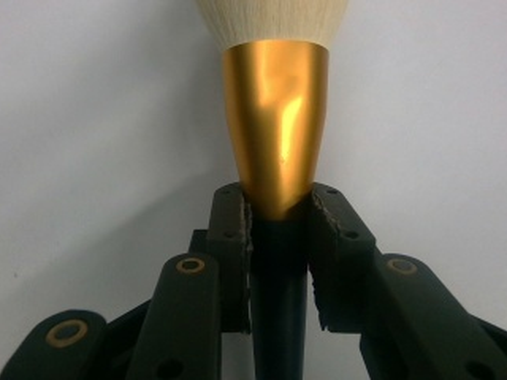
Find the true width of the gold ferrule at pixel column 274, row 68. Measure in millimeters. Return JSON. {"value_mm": 22}
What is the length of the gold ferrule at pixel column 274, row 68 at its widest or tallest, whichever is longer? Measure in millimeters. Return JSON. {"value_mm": 40}
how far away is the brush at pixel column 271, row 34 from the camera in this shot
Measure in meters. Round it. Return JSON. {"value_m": 0.07}
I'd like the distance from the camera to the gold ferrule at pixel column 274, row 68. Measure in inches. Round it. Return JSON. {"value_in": 3}
